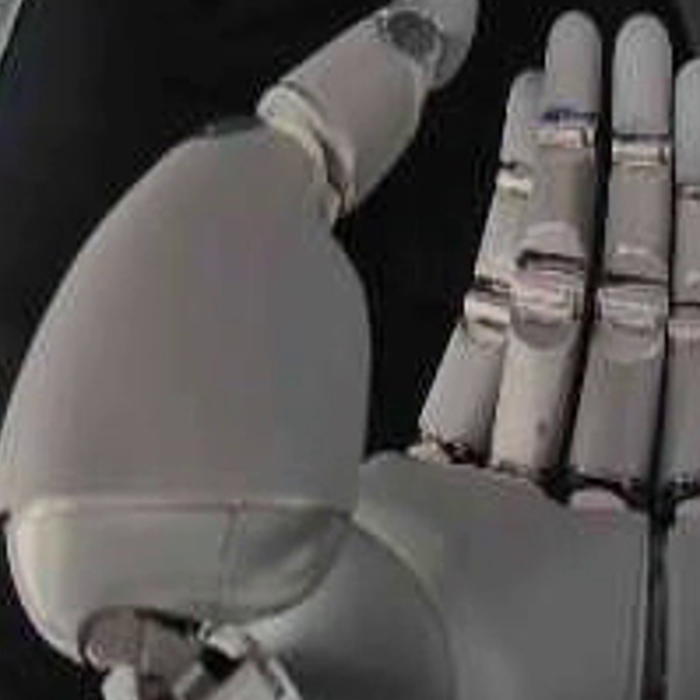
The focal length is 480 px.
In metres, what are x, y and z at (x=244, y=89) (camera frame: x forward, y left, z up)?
(0.793, 0.195, 0.361)

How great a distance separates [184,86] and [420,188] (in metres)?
0.52

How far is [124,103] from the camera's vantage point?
91.4 centimetres

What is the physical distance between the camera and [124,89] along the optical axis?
3.015 ft

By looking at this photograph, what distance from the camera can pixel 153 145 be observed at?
0.86 m

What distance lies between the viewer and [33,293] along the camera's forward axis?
38.74 inches

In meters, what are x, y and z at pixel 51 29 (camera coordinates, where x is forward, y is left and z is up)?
(1.083, 0.869, 0.655)

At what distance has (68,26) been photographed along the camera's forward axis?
104.5 centimetres

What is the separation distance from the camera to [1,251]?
105.5 cm

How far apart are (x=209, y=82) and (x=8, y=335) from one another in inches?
27.70

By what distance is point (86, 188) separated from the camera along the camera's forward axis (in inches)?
36.89

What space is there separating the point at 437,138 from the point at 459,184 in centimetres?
6.8

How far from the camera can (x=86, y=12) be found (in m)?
1.02

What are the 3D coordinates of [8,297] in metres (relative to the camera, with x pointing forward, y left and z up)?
(1.023, 0.828, 0.052)

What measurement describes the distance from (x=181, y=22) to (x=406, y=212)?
618 mm

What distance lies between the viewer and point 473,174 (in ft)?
2.03
